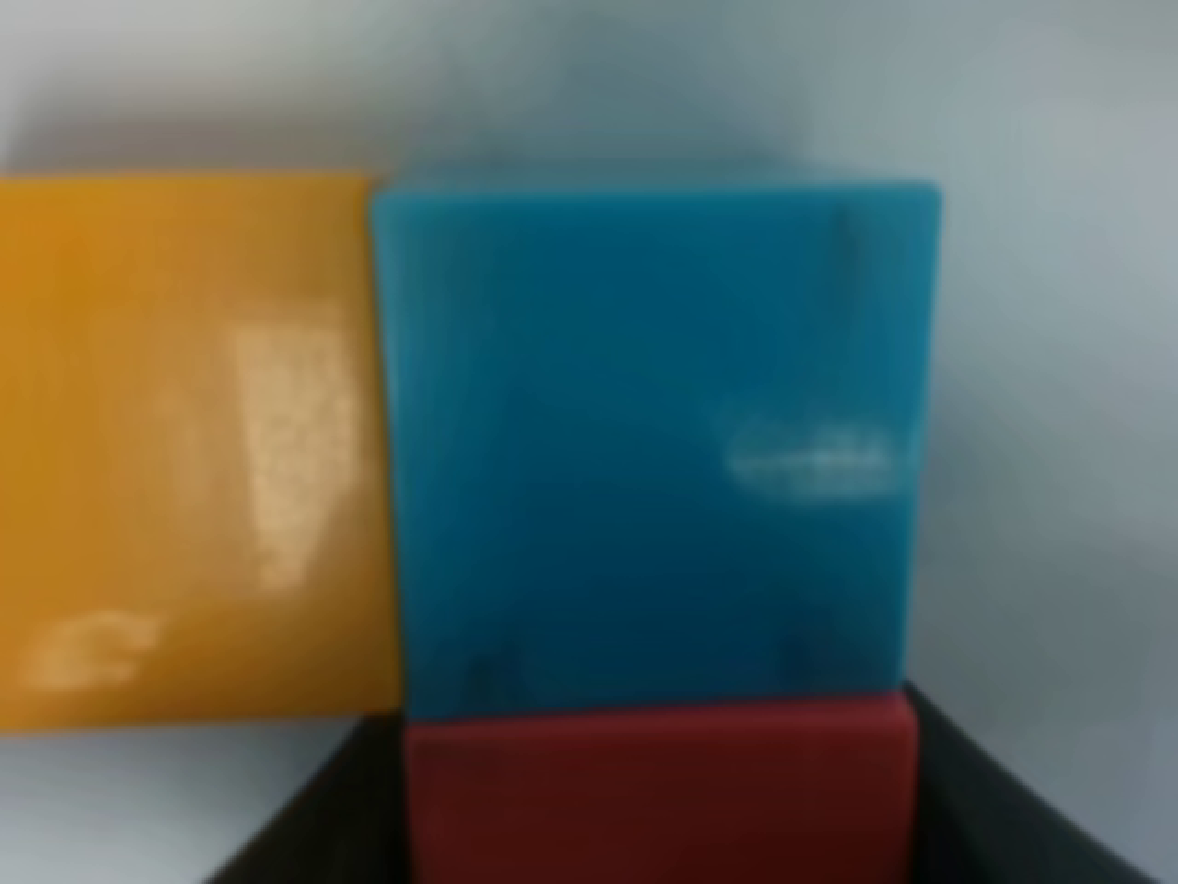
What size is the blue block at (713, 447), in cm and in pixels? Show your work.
Real size ≈ 4.1 cm
Opposite edges: (393, 451), (921, 446)
Apparent size = sqrt((921 - 393)^2 + (451 - 446)^2) = 528 px
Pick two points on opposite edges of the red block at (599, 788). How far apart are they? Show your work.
Real size ≈ 4.2 cm
Opposite edges: (407, 788), (913, 788)
Apparent size = 913 - 407 = 506 px
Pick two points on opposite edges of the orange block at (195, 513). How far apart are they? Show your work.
Real size ≈ 4.3 cm
Opposite edges: (188, 173), (200, 718)
Apparent size = sqrt((200 - 188)^2 + (718 - 173)^2) = 545 px
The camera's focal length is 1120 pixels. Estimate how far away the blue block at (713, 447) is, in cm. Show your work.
Depth = focal length * real size / apparent size = 1120 * 4.1 / 528 = 8.7 cm
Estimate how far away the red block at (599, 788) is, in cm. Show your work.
Depth = focal length * real size / apparent size = 1120 * 4.2 / 506 = 9.3 cm
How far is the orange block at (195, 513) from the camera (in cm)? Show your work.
Depth = focal length * real size / apparent size = 1120 * 4.3 / 545 = 8.8 cm
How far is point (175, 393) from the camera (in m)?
0.09
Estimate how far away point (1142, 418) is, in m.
0.12
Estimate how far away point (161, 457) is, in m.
0.09
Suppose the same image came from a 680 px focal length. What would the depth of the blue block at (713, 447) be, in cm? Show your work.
Depth = focal length * real size / apparent size = 680 * 4.1 / 528 = 5.3 cm
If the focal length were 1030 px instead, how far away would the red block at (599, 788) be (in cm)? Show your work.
Depth = focal length * real size / apparent size = 1030 * 4.2 / 506 = 8.5 cm
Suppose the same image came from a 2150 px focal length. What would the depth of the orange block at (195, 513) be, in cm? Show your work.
Depth = focal length * real size / apparent size = 2150 * 4.3 / 545 = 17.0 cm
